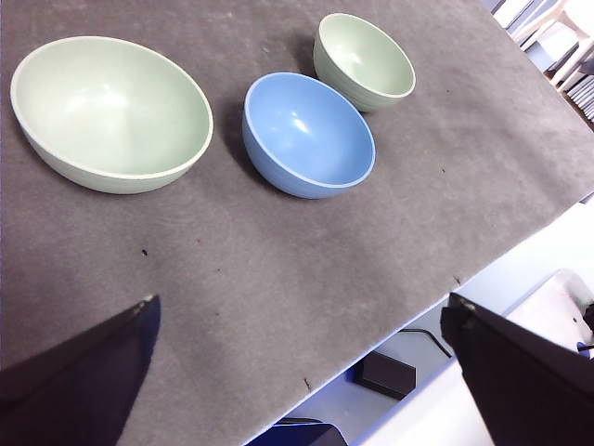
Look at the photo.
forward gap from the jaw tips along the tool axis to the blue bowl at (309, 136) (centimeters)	35.4
